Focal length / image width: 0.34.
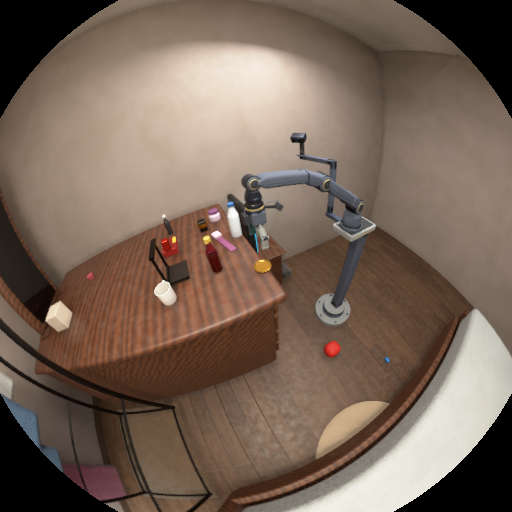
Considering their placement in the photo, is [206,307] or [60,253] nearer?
[206,307]

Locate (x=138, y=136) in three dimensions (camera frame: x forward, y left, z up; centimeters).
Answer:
(83.2, 82.9, 84.3)

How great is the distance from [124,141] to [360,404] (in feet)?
8.598

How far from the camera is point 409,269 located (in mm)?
1730

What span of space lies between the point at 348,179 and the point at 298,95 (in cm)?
123.3

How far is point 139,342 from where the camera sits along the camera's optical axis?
0.526 metres

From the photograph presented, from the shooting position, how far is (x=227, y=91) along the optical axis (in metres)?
0.886

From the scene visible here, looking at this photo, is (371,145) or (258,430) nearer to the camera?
(258,430)

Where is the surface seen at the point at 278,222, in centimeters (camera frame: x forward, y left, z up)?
(182.4, -23.9, 35.5)

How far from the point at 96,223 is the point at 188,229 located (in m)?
0.865

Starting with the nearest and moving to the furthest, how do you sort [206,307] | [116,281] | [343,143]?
[206,307] < [116,281] < [343,143]

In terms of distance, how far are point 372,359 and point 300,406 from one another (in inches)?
28.86

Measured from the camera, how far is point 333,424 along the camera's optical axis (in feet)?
2.518

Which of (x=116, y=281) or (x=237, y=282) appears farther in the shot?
(x=116, y=281)

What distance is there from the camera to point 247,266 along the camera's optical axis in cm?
78.9

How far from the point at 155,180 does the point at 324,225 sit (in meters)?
1.991

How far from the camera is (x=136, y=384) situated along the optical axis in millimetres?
697

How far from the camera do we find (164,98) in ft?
2.442

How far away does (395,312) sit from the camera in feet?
4.484

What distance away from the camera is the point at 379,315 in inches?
55.01

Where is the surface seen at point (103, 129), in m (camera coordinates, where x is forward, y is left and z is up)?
(0.655, 1.073, 0.890)

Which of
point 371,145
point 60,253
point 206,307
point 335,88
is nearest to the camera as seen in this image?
point 206,307

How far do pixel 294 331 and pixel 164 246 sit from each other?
4.254 ft
